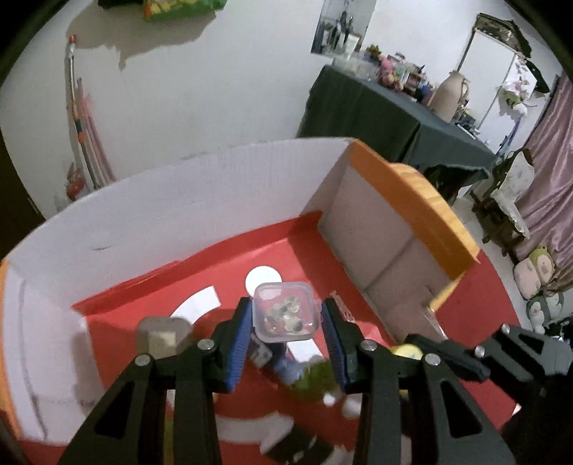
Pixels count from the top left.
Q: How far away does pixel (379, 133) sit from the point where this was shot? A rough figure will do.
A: 73 cm.
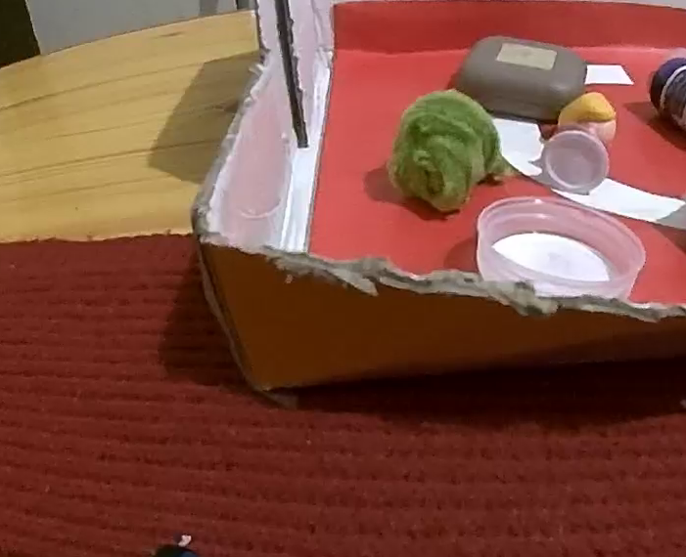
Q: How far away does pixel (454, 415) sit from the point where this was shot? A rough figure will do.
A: 13 cm.
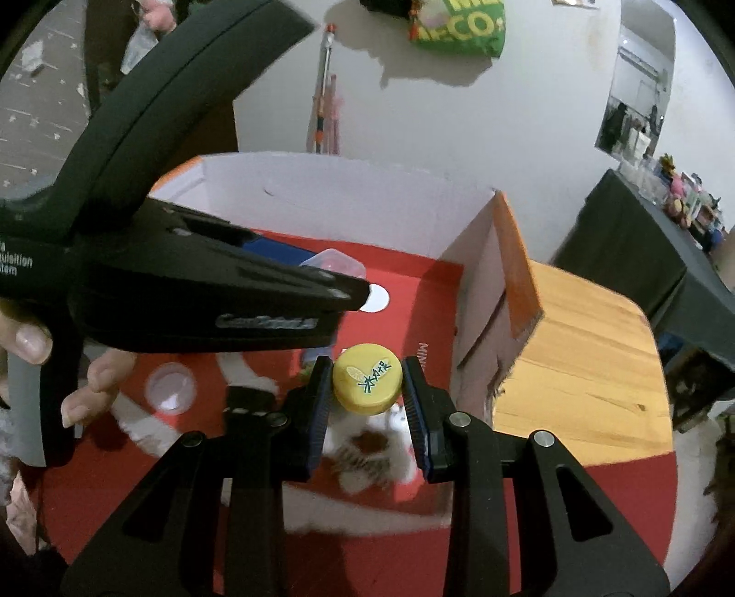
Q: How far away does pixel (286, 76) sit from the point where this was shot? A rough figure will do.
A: 85 cm.
